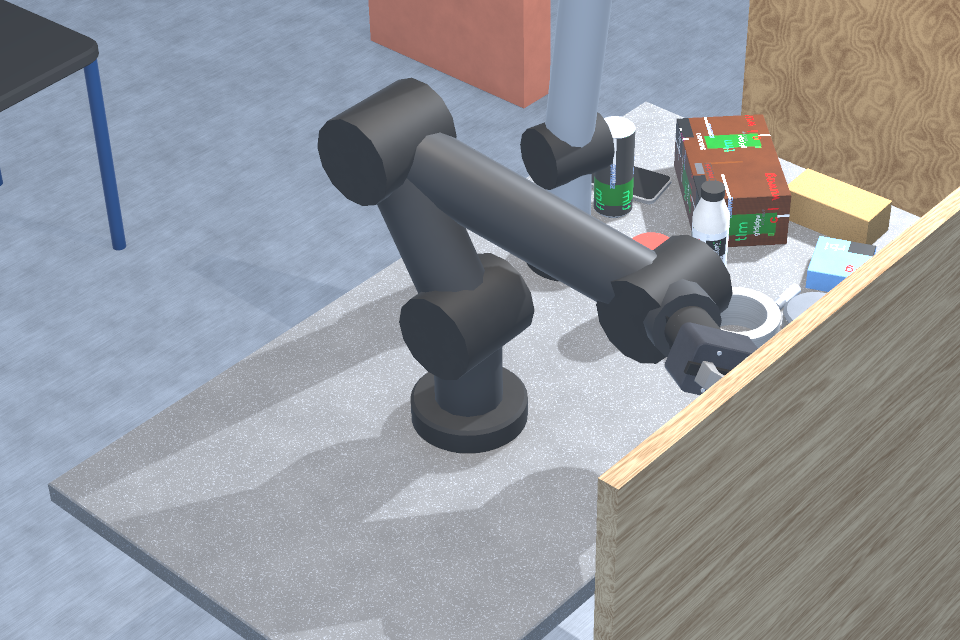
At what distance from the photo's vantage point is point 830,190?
8.430 ft

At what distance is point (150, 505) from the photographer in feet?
7.13

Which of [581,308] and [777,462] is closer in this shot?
[777,462]

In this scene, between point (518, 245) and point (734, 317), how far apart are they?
408 mm

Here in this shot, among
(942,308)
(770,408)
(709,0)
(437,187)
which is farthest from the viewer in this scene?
(709,0)

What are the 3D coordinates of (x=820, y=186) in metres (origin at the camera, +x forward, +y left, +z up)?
(2.578, -0.456, 0.179)

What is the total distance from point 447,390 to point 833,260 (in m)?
0.58

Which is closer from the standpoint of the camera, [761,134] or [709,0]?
[761,134]

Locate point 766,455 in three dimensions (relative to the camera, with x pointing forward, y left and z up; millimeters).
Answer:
(1641, -244, -116)

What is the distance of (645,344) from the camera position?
6.983 ft

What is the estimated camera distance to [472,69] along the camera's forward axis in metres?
4.33

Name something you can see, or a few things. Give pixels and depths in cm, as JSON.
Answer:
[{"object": "box", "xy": [741, 174], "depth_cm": 254.8}]

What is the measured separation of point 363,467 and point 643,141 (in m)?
0.79

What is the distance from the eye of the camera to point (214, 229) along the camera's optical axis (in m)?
3.93

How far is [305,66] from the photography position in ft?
14.59

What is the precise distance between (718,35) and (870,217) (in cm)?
208.3

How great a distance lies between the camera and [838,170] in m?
3.03

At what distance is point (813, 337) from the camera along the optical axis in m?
1.62
